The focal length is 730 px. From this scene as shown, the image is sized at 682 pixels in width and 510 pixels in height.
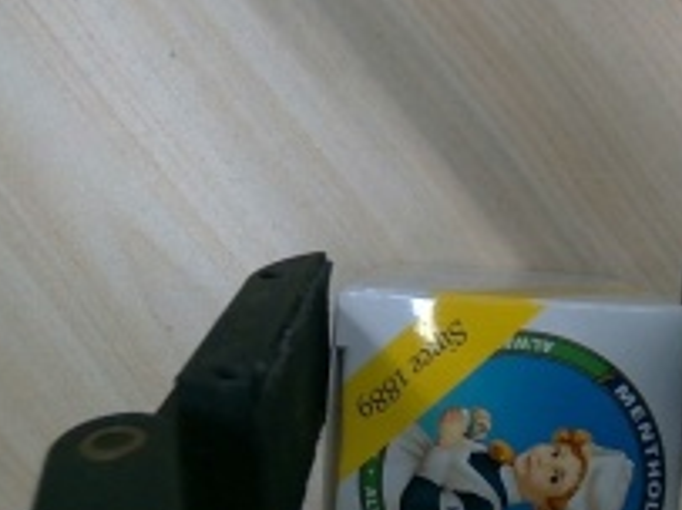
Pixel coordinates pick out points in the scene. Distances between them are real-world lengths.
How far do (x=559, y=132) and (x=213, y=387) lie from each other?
0.102m

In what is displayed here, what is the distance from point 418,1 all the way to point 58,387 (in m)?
0.112

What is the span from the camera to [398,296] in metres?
0.083

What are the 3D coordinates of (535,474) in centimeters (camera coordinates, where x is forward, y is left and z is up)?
(8.1, -2.2, -2.5)

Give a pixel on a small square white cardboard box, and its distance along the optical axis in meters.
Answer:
[505,468], 0.082 meters

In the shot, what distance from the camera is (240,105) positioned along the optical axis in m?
0.158

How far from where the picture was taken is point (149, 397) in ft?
0.536

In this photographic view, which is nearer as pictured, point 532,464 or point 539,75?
point 532,464

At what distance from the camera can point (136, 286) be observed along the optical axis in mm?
163

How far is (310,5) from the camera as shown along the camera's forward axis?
0.506ft

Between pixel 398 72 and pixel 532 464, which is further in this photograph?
pixel 398 72

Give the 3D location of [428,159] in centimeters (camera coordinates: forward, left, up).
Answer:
(15.1, -1.8, 2.0)

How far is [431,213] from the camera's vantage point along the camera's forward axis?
0.152 meters

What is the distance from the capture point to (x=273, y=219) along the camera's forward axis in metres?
0.157

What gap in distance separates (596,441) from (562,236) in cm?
7.4

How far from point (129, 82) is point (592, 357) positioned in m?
0.119

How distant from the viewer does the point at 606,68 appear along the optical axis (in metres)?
0.145
